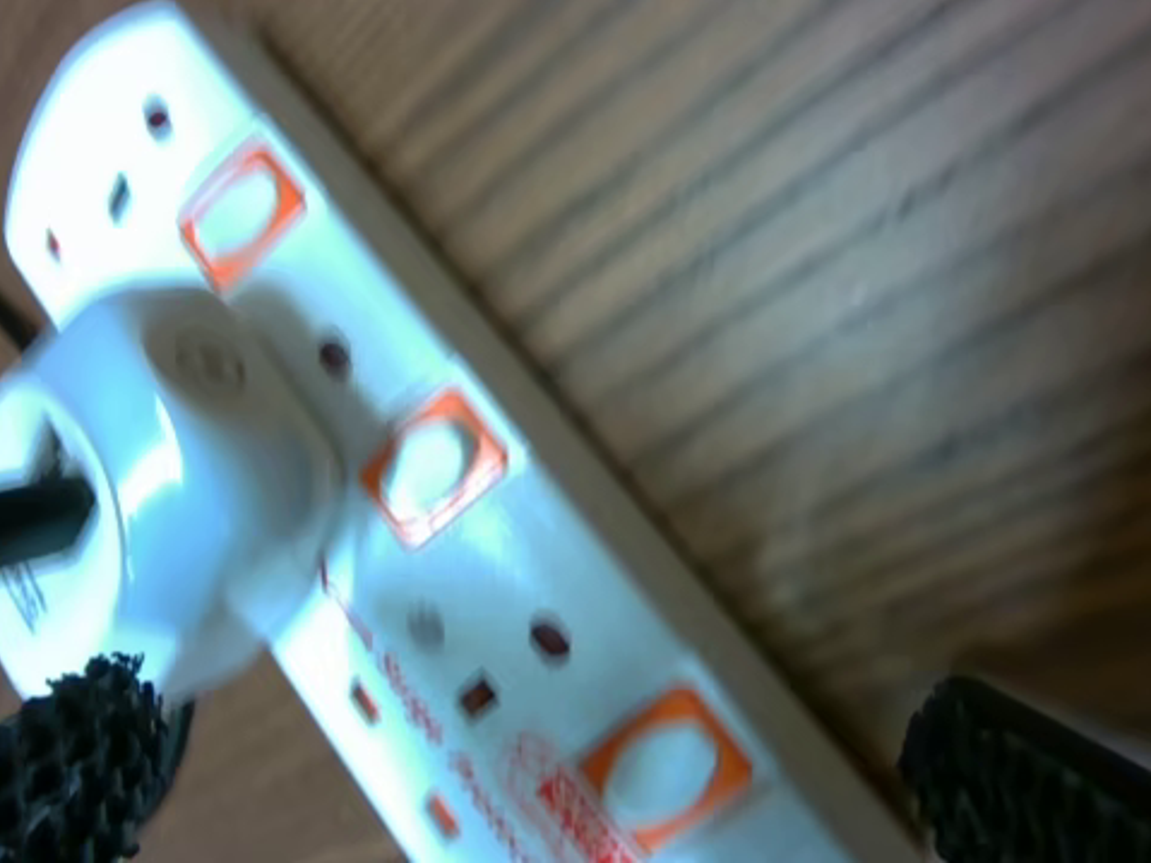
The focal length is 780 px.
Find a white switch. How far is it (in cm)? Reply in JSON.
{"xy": [664, 768], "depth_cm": 10.7}
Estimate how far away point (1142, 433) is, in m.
0.094
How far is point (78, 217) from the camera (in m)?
0.147
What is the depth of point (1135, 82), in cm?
8.9
